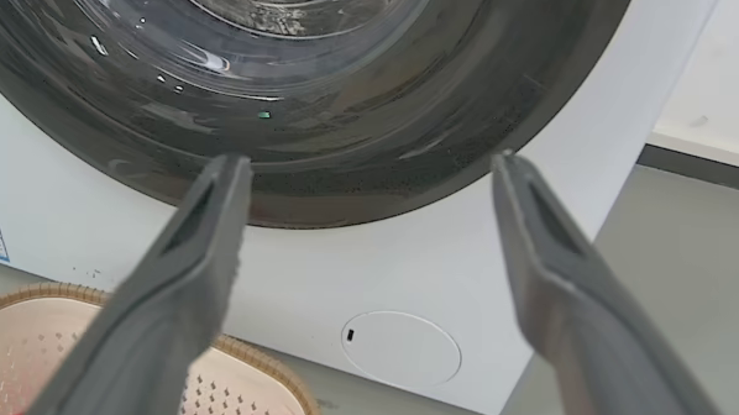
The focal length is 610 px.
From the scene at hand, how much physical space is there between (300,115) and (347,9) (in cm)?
8.3

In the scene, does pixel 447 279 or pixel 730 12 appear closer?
pixel 447 279

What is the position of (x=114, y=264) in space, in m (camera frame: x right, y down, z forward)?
(-0.255, 0.056, 0.614)

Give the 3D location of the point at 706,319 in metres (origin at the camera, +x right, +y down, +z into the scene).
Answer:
(0.438, 0.144, 0.818)

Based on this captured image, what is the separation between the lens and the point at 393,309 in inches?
22.20

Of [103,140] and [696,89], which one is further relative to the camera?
[696,89]

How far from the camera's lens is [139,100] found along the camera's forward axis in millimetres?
448

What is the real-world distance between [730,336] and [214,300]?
868mm

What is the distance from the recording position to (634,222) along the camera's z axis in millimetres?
956

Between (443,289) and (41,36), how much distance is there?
375 millimetres

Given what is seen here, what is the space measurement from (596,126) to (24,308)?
0.465 meters

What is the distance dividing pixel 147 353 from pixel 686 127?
1122 mm

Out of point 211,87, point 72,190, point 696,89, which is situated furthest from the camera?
point 696,89

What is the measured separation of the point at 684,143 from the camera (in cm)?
104.2

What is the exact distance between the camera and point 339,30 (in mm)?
423

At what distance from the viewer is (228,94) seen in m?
0.437

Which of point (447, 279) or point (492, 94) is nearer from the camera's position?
point (492, 94)

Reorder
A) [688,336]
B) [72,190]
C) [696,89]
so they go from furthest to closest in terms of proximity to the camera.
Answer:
[696,89], [688,336], [72,190]

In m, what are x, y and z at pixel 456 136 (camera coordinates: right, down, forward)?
(0.055, -0.046, 0.391)

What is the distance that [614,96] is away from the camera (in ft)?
1.273

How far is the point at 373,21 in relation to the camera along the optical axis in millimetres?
403

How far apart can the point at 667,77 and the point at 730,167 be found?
0.806m

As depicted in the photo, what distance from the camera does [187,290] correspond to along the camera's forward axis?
89mm
